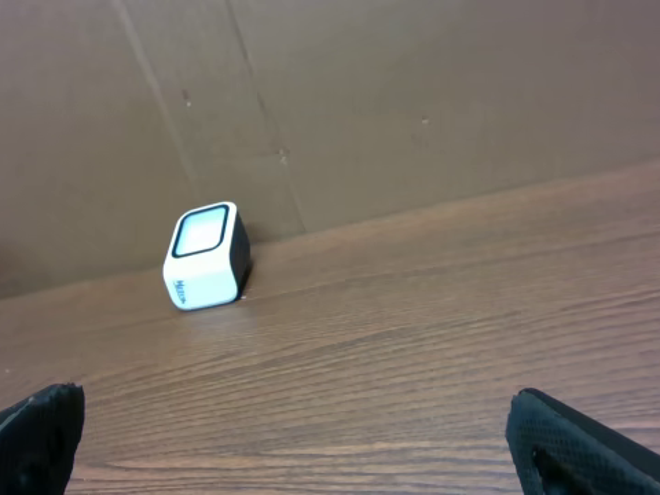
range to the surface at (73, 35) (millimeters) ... 564
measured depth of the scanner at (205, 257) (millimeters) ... 520
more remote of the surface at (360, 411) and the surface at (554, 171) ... surface at (554, 171)
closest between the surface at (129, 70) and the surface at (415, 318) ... surface at (415, 318)
